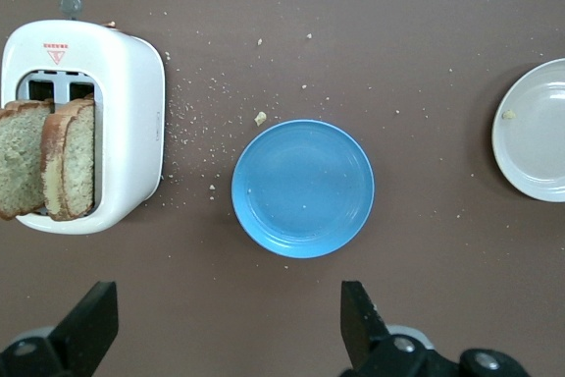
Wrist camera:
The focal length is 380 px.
**Question:** Depth of the blue plate from the viewer?
**Answer:** The blue plate lies at roughly 0.543 m from the camera.

**Question:** What's the z-distance of the white toaster from the camera?
**Answer:** The white toaster has a depth from the camera of 0.369 m.

**Question:** Give me the width of the blue plate, please.
**Answer:** The span of the blue plate from edge to edge is 0.196 m.

